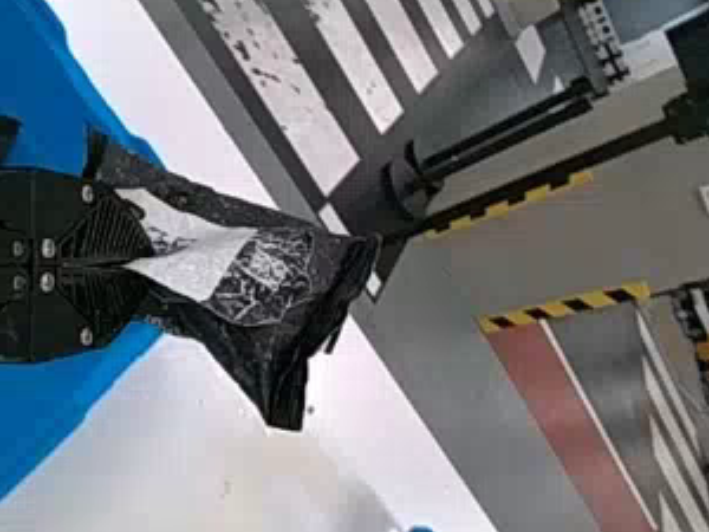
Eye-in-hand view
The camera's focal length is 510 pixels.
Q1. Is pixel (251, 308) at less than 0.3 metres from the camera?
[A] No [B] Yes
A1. [B]

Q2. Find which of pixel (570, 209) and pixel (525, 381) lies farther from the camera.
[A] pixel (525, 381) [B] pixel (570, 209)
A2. [A]

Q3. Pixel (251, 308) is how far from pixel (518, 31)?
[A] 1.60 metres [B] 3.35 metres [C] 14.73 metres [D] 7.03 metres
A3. [D]

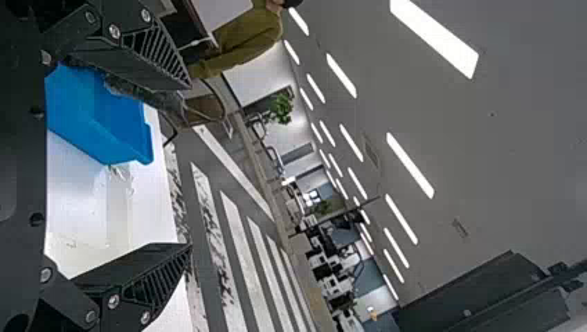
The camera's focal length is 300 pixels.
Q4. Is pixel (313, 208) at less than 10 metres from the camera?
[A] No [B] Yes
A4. [B]

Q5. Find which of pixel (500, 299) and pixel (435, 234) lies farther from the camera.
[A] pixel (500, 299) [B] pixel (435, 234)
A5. [B]

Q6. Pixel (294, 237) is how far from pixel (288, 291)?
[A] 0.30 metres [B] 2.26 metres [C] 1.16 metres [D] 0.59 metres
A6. [B]

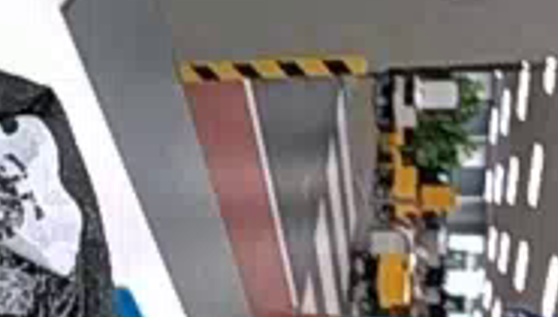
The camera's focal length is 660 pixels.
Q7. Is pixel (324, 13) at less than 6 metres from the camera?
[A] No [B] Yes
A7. [B]

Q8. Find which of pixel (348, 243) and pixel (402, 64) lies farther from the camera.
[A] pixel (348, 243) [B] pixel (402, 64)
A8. [A]

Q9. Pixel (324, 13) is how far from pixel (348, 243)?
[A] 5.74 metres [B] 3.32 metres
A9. [A]

